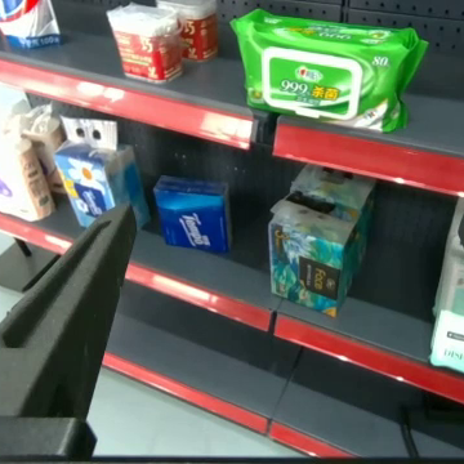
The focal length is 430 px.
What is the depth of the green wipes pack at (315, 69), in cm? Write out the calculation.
True size ≈ 18.6 cm
Edge pixels: (243, 60), (409, 81)
Size in pixels = √((409 - 243)² + (81 - 60)²) = 167 px
Depth = focal length · true size / size in pixels = 430 · 18.6 / 167 = 47.9 cm
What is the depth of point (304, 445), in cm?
96.7
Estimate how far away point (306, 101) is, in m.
0.490
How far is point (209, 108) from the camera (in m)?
0.537
